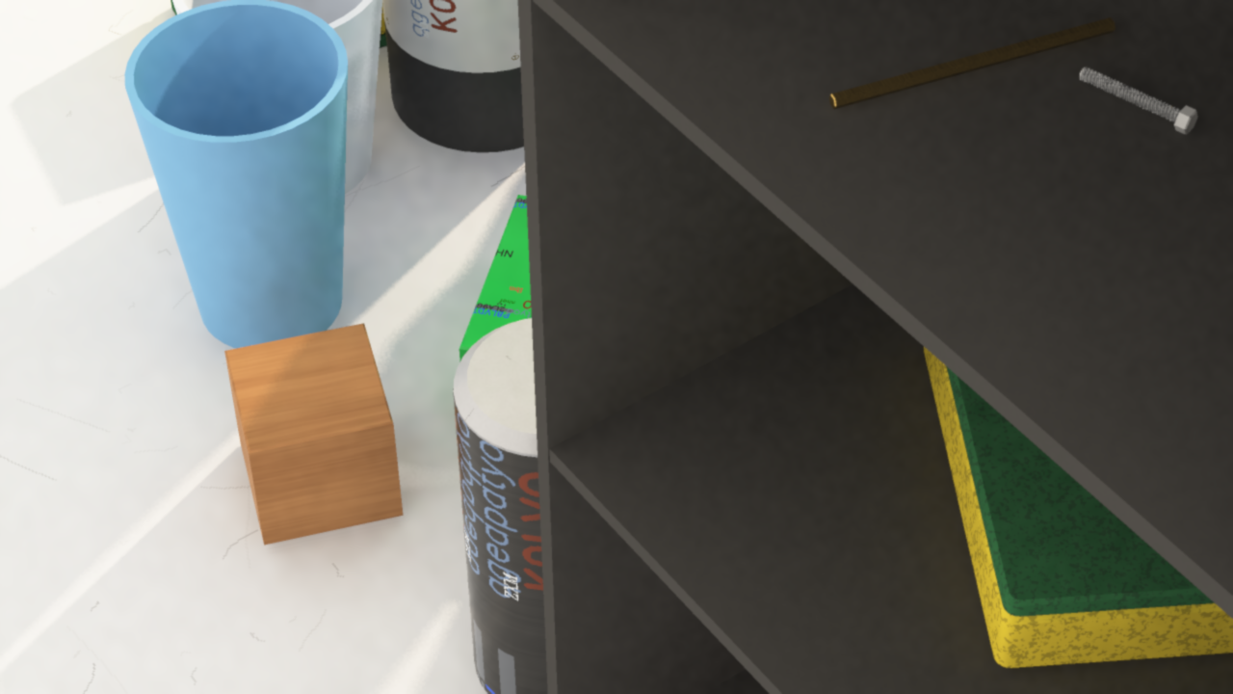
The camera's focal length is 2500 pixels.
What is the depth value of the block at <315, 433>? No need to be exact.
80 centimetres
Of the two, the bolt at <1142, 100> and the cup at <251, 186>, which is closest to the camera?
the bolt
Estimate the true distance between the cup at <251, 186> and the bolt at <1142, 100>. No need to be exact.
39 centimetres
